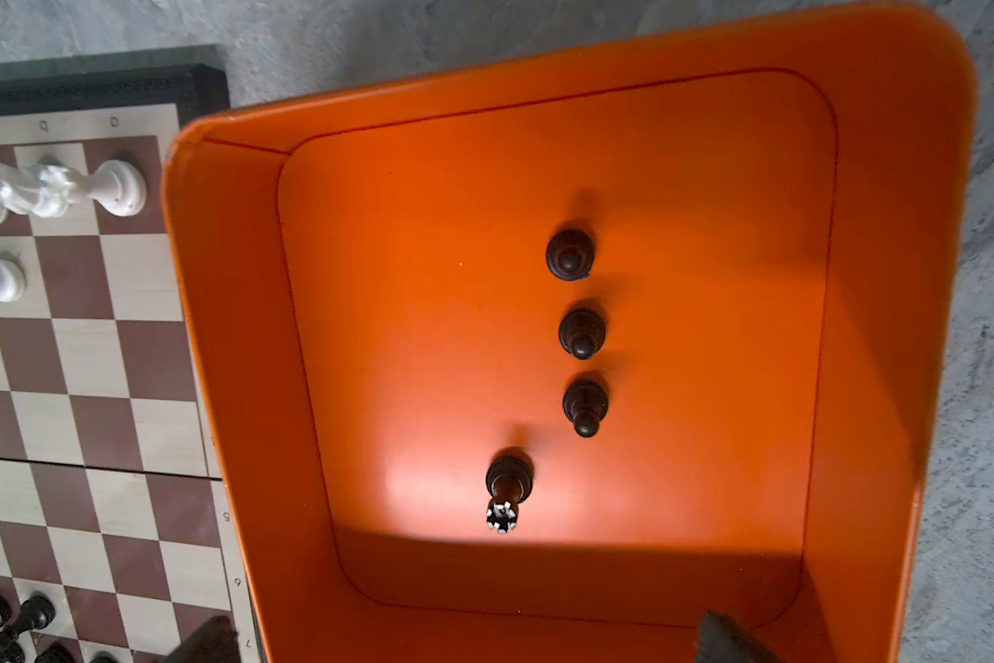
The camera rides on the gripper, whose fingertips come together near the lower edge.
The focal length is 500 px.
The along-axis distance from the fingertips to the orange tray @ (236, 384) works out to 7.5 centimeters.
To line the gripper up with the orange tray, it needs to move 7.0 centimeters left.
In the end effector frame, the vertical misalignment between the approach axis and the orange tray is 1.1 centimeters up.
